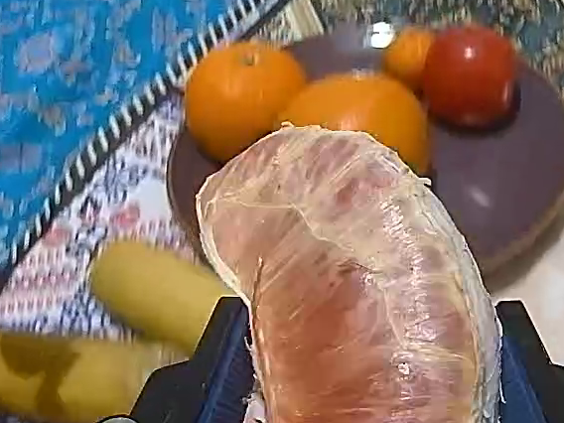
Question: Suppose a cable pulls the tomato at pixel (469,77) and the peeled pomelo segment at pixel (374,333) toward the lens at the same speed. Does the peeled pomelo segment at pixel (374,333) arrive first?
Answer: Yes.

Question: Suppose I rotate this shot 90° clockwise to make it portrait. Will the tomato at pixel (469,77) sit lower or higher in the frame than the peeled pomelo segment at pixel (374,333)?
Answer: Lower.

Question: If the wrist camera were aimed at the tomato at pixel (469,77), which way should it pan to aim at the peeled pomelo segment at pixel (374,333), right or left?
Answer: Left.

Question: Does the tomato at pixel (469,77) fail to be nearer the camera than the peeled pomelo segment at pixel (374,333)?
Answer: Yes.

